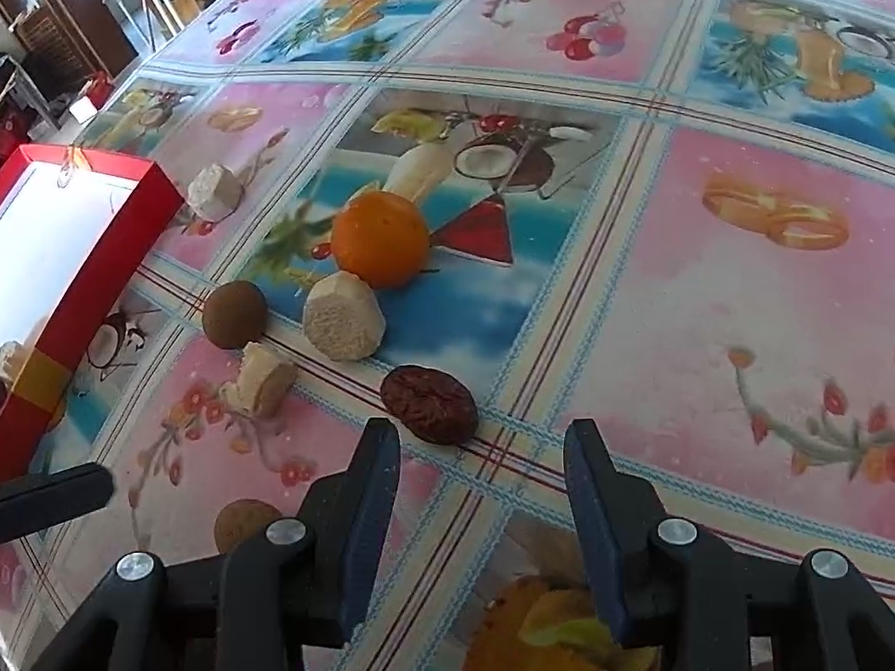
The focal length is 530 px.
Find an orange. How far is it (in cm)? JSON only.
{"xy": [380, 237], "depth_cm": 16.1}
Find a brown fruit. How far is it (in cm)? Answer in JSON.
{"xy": [233, 309], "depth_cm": 16.9}
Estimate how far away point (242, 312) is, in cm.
17.0
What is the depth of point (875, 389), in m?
0.119
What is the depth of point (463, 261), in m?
0.177
